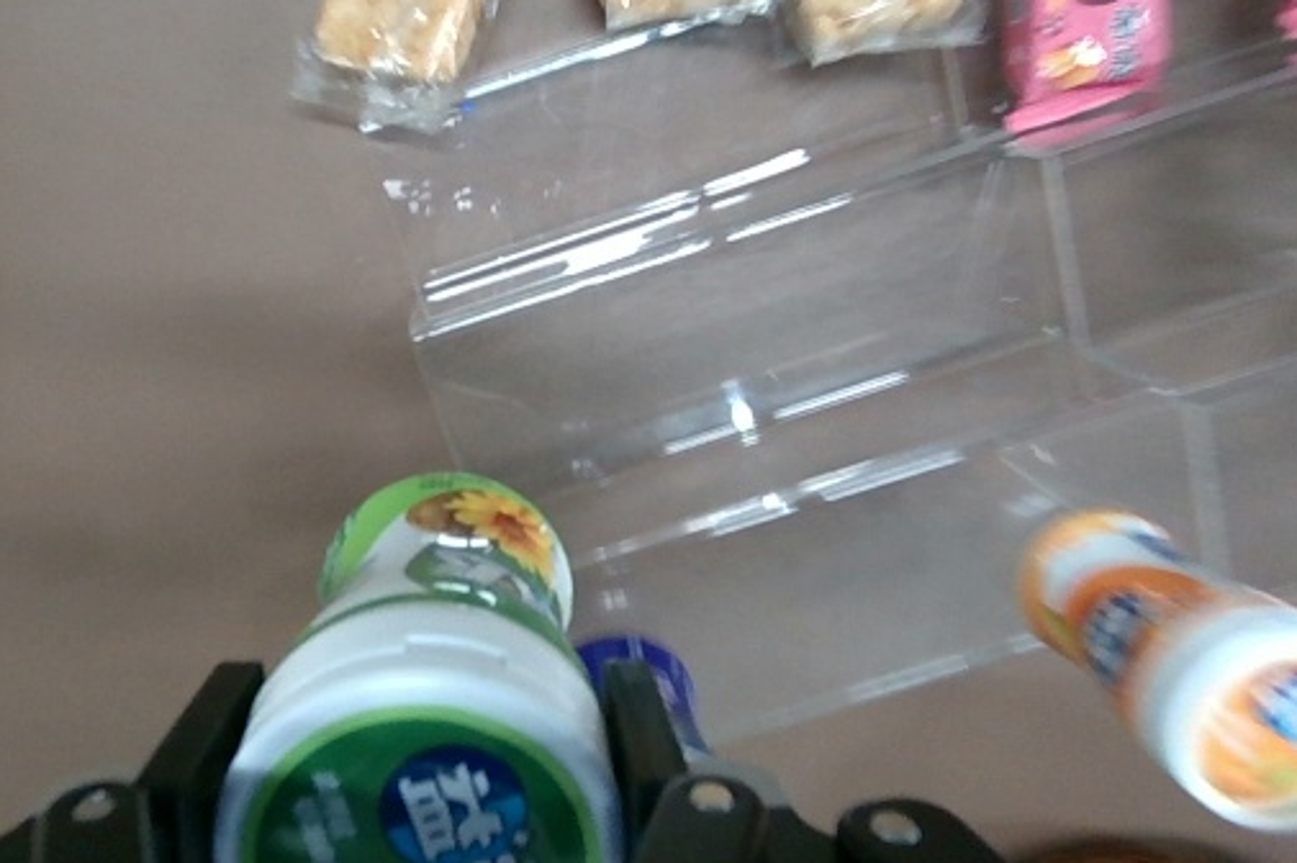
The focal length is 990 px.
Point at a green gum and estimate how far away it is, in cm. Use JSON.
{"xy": [419, 789], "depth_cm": 12.1}
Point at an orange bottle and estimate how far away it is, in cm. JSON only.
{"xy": [1185, 658], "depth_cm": 24.8}
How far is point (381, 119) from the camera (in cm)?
40.2
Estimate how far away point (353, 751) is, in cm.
12.0
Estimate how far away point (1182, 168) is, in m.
0.439
